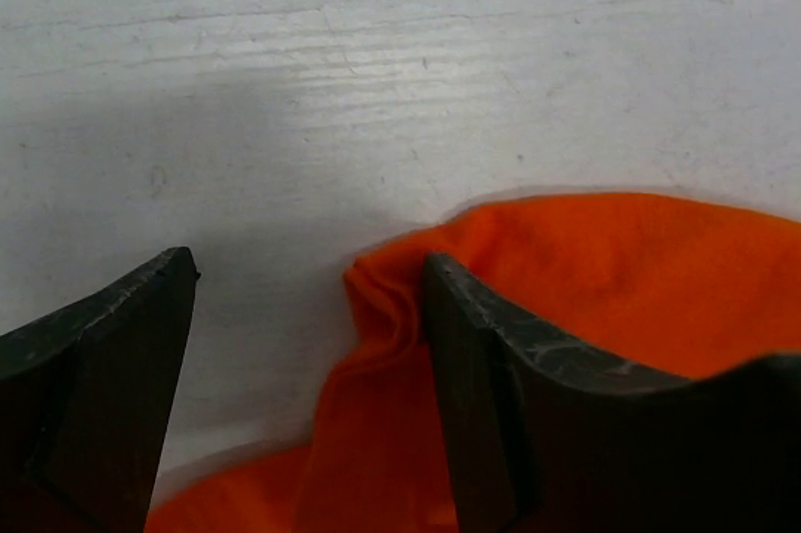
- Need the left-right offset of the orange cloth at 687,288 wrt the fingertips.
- 10.5 cm right, approximately.
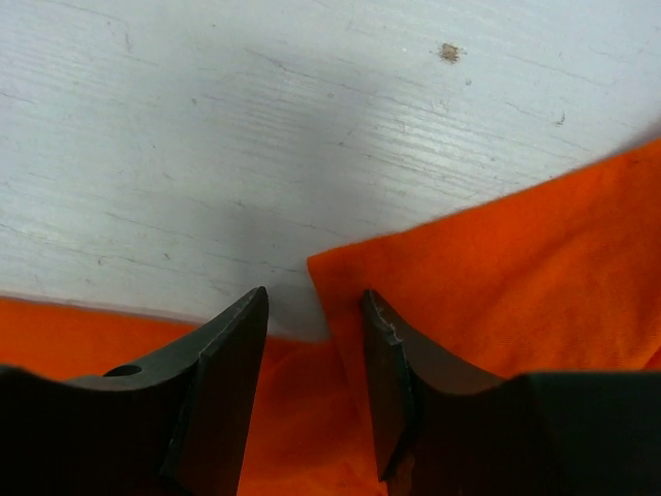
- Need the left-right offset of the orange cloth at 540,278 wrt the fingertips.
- 8.1 cm right, approximately.
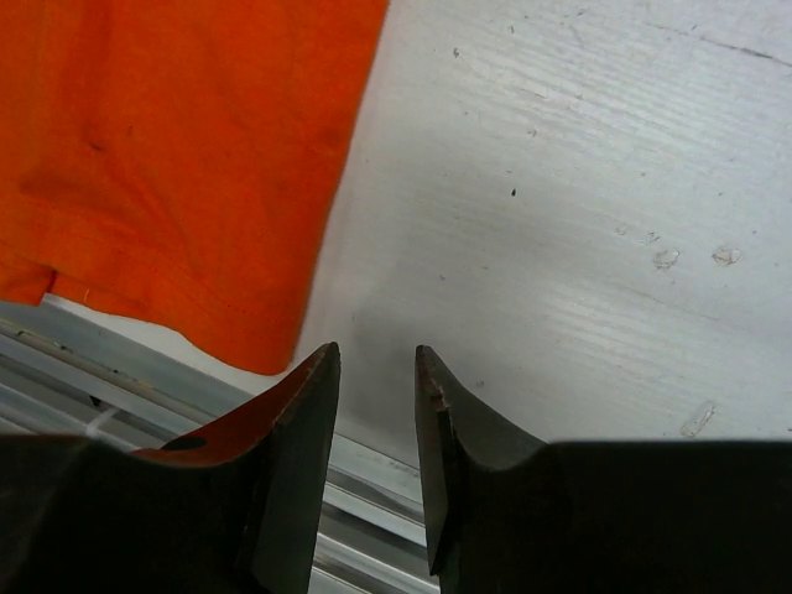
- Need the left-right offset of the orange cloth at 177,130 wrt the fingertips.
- 6.6 cm left, approximately.
